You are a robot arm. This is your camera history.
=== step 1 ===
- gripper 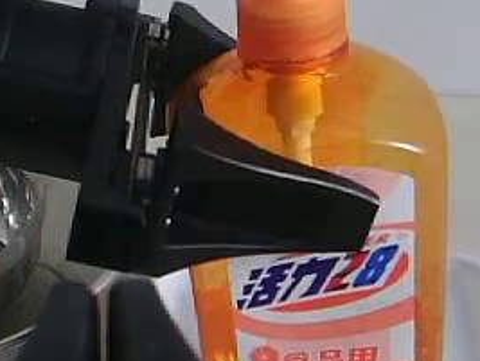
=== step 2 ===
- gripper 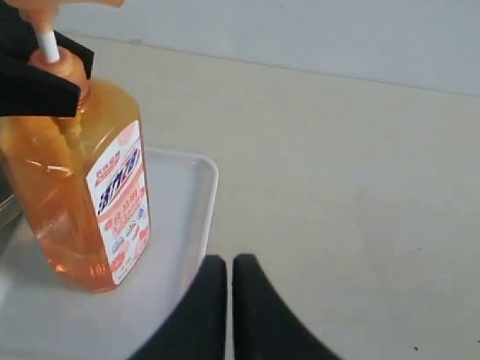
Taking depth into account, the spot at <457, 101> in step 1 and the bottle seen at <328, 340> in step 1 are 41.9 cm apart.
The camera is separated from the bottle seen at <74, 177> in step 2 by 27.9 cm.
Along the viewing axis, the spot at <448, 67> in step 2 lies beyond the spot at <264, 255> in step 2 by 15.5 cm.
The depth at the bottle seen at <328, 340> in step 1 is 32.4 cm.
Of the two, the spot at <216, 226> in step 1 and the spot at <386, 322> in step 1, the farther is the spot at <386, 322> in step 1.
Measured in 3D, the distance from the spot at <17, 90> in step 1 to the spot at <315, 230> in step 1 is 10.0 cm.
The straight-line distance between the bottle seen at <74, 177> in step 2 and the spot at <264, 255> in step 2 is 25.4 cm.
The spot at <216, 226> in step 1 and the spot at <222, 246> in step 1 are 0.6 cm apart.
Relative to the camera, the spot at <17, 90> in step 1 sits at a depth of 27.0 cm.
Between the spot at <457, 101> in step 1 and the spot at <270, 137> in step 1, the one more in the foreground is the spot at <270, 137> in step 1.
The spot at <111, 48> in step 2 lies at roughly 67.7 cm from the camera.
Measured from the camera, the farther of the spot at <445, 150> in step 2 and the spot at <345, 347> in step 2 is the spot at <445, 150> in step 2.
